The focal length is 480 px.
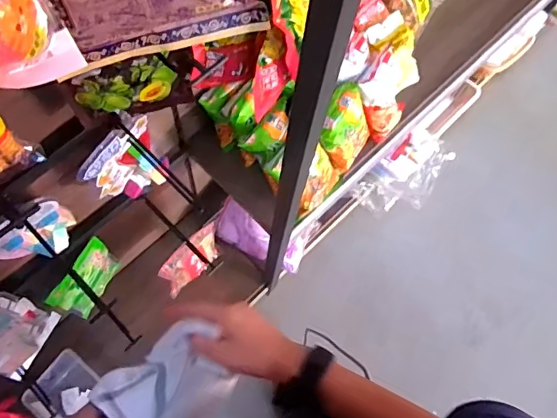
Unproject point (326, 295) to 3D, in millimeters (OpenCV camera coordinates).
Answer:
(133, 248, 1419)

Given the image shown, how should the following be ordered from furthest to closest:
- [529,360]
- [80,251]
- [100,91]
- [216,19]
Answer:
[529,360]
[80,251]
[100,91]
[216,19]

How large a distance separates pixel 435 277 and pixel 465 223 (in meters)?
0.206

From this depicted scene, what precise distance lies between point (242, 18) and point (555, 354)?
4.634 ft

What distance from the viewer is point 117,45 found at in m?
0.381

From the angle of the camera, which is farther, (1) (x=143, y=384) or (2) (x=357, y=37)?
(2) (x=357, y=37)

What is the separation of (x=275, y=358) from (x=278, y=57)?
13.73 inches

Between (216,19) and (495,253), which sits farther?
(495,253)

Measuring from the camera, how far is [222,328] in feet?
1.637

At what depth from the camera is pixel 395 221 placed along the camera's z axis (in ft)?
4.673

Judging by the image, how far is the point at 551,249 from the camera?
1606mm

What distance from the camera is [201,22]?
1.261ft

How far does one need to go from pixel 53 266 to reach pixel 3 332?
0.796 feet

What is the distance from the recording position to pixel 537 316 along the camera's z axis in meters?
1.416

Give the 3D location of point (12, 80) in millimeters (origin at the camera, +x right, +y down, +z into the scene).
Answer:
(-183, -88, 314)

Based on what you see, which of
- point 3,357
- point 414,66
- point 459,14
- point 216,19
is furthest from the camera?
point 459,14

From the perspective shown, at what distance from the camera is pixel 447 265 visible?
145.0cm

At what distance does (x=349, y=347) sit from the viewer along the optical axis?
1.401m

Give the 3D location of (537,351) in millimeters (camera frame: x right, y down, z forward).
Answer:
(711, 390, 1410)

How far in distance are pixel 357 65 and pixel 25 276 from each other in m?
0.765

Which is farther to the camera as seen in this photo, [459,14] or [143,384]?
[459,14]

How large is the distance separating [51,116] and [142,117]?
0.136 meters

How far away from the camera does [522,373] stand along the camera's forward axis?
1.396m
